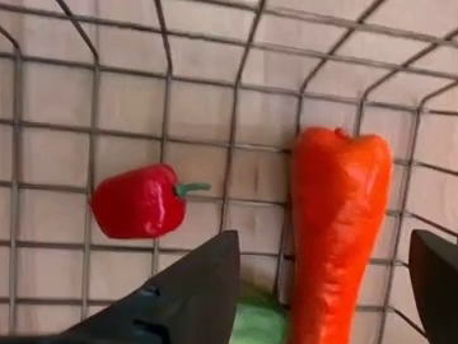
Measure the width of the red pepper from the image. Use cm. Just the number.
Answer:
2.9
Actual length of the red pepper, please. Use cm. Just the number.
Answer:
4.8
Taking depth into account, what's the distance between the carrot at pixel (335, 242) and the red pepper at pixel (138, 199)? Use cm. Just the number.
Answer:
8.0
